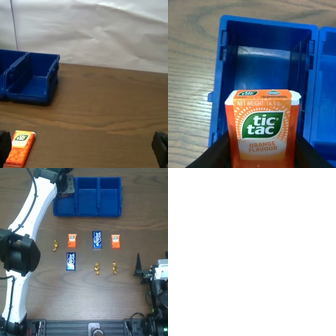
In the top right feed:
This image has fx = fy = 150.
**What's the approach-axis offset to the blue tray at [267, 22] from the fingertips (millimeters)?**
About 90 mm, forward only.

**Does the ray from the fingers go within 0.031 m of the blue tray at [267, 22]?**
No

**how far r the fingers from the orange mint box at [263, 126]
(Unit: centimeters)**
It measures 2.4 cm.

